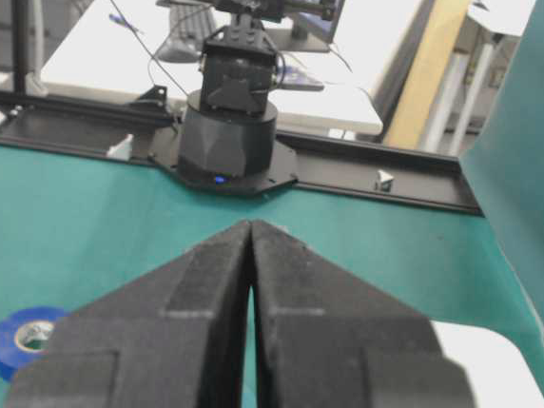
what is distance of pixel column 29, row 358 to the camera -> around 7.8cm
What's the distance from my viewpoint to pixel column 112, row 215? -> around 67.8cm
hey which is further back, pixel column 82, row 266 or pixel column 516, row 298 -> pixel column 516, row 298
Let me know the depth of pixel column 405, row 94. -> around 232.5cm
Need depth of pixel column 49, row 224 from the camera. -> around 63.9cm
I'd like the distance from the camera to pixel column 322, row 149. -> around 93.0cm
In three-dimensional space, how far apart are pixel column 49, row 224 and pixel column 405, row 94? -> around 188.7cm
